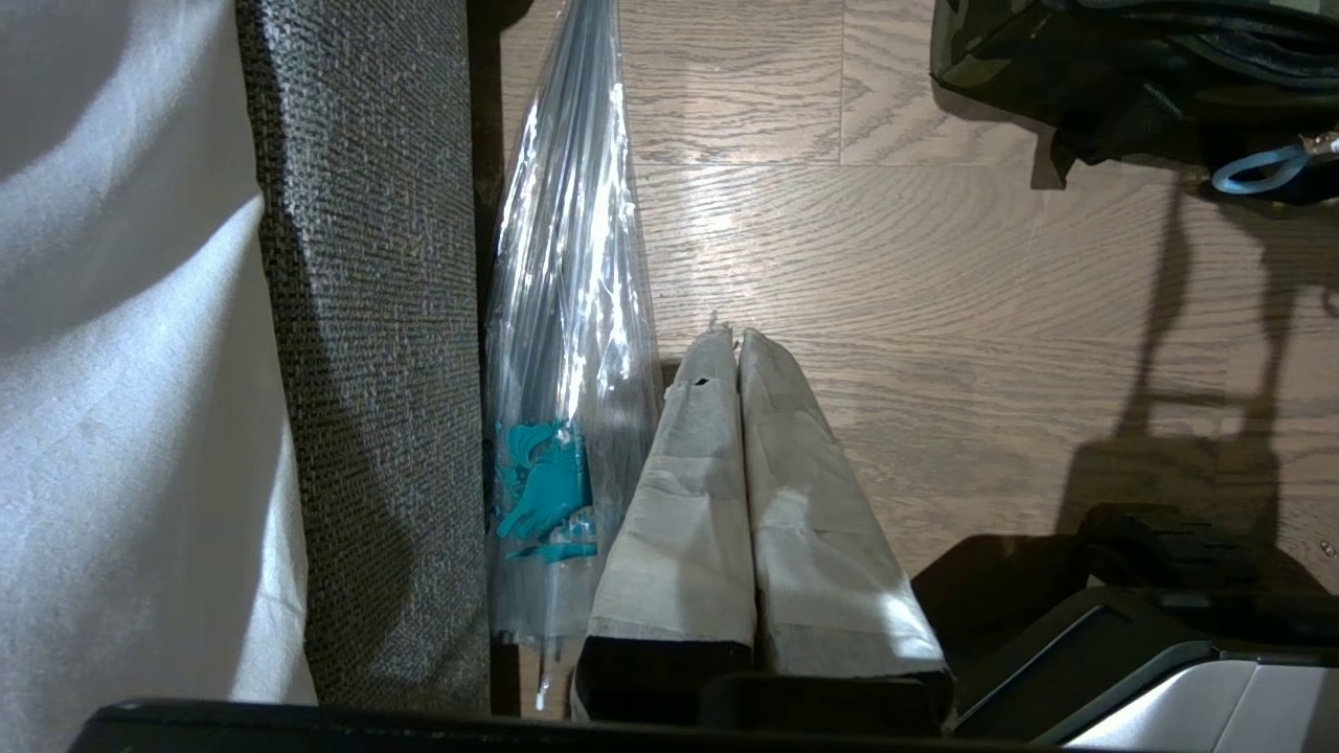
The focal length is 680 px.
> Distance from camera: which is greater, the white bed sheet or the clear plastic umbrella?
The clear plastic umbrella.
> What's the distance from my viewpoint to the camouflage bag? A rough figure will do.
412 mm.
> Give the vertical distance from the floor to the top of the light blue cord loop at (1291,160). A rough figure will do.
88 mm.
